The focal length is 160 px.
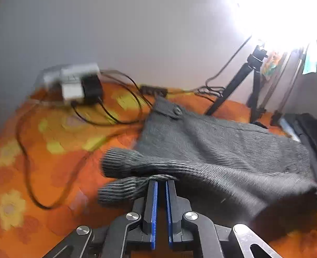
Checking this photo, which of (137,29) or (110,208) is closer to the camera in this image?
(110,208)

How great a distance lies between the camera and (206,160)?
23.0cm

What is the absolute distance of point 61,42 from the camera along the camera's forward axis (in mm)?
318

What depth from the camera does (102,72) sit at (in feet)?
1.280

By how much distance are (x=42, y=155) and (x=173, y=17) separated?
0.389 m

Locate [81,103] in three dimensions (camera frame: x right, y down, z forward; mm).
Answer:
(-168, -59, 319)

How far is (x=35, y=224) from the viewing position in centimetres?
13.2

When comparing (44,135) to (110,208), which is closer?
(110,208)

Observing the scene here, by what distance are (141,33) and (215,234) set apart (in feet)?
1.297

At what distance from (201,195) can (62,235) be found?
0.170 meters

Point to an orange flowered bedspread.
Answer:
(21,179)

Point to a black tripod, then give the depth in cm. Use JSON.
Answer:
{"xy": [237, 78], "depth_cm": 27.3}

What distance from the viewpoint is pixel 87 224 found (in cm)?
15.5

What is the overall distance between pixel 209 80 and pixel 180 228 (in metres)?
0.425

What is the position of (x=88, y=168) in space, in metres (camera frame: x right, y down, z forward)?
(-0.105, 0.057, 0.216)

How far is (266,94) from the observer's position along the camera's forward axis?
1.162 feet

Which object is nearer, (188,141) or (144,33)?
(188,141)

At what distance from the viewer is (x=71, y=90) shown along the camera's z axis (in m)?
0.301

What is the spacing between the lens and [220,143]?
10.23 inches
